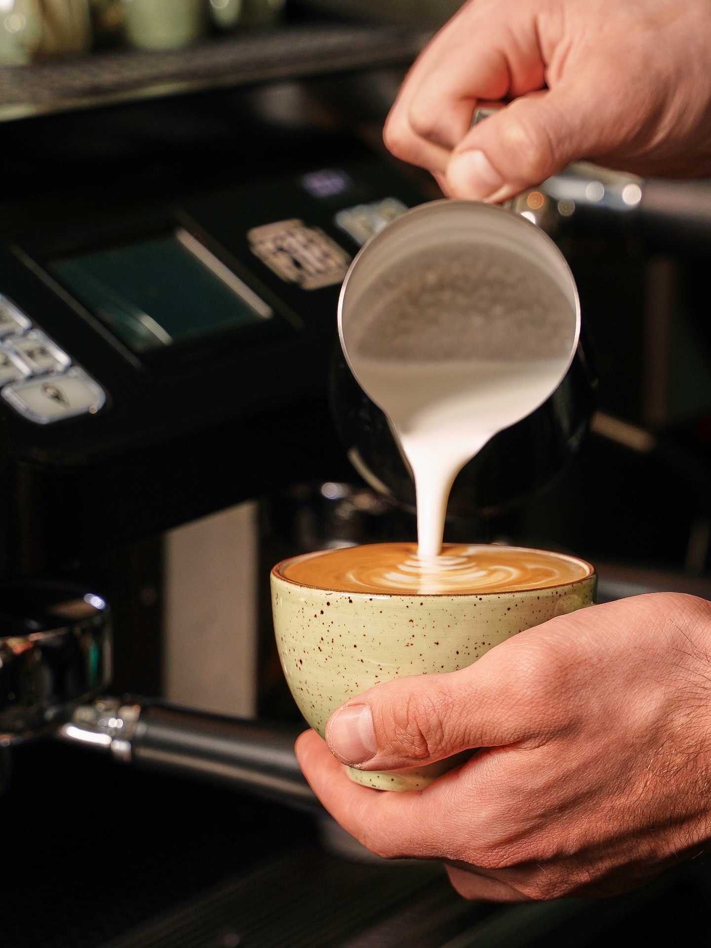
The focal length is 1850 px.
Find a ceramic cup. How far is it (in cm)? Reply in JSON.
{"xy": [396, 642], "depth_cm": 58.4}
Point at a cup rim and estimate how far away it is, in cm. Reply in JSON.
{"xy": [452, 594], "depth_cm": 57.7}
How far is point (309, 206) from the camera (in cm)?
79.6
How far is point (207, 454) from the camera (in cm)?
69.1
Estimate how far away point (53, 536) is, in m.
0.64
